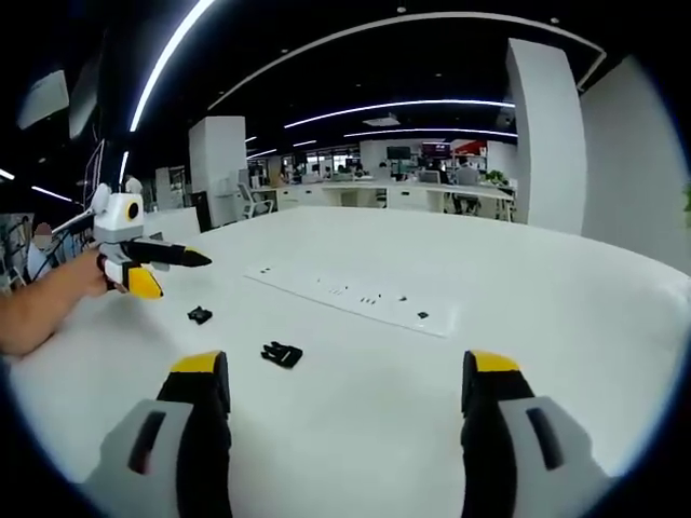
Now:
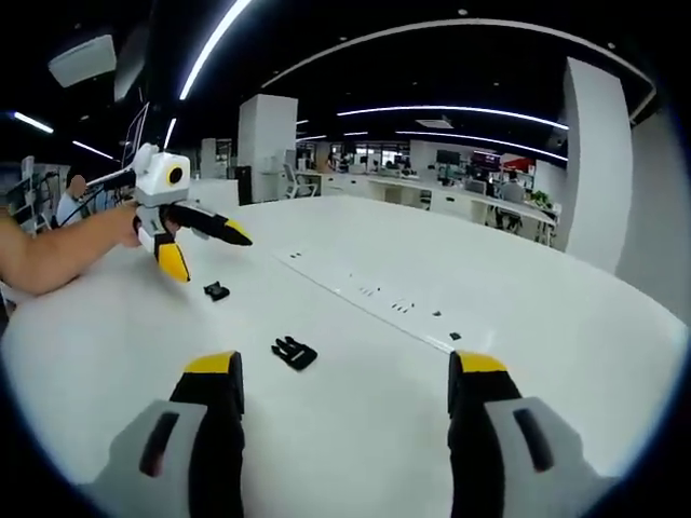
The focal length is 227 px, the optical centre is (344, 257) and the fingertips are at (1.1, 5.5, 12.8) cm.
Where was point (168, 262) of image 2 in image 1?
[140, 285]
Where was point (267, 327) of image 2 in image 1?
[251, 337]
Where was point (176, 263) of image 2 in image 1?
[148, 284]
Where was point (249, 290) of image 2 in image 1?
[229, 309]
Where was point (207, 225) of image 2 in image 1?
[167, 255]
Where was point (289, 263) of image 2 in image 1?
[260, 279]
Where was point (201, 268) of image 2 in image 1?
[178, 296]
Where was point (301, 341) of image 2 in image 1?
[285, 343]
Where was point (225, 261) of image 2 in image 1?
[201, 287]
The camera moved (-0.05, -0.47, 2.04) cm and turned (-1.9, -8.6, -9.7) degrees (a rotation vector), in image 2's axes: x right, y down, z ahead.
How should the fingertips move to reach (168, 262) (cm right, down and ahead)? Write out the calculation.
In image 1: (140, 285)
Lens distortion: too large to triangulate
Estimated depth ≈ 17.9 cm
Right of the camera ≈ -17.7 cm
Down from the camera ≈ 0.5 cm
From the fingertips = (right, down, depth) - fingertips = (-17.7, 0.5, 17.9) - (1.1, 5.5, 12.8) = (-18.8, -5.0, 5.1) cm
Between the fingers? no
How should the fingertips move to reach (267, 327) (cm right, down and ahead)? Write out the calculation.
In image 1: (251, 337)
Lens distortion: too large to triangulate
Estimated depth ≈ 17.6 cm
Right of the camera ≈ -6.5 cm
Down from the camera ≈ 5.8 cm
From the fingertips = (right, down, depth) - fingertips = (-6.5, 5.8, 17.6) - (1.1, 5.5, 12.8) = (-7.6, 0.3, 4.8) cm
Between the fingers? no
